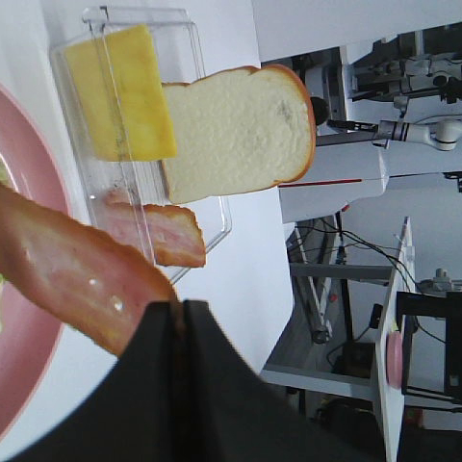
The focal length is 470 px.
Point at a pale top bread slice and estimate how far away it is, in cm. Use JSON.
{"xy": [244, 119], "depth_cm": 38.1}
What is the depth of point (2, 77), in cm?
29.0
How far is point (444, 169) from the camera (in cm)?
152.0
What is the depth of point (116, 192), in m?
0.329
